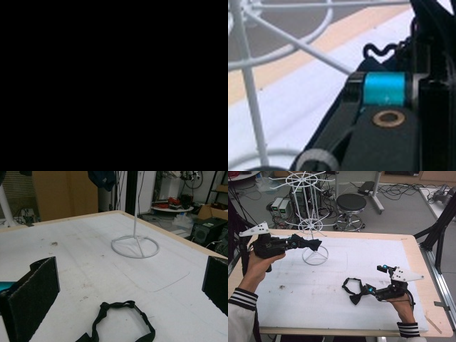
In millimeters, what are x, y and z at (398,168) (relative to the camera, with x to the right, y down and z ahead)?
(9, 13, 60)

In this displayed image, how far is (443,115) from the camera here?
0.081 metres

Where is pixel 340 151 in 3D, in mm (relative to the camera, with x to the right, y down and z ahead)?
(0, 12, 75)

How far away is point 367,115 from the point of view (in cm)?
7.5

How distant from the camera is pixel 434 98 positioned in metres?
0.081

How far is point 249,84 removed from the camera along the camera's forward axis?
241 millimetres

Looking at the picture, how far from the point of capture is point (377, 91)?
0.289 ft

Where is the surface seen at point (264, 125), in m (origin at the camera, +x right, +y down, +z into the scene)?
(-0.077, 0.041, 0.429)

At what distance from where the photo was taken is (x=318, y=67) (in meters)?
0.504

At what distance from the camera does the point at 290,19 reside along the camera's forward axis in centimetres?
186.9

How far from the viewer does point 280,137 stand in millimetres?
416

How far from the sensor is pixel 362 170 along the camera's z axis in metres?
0.061
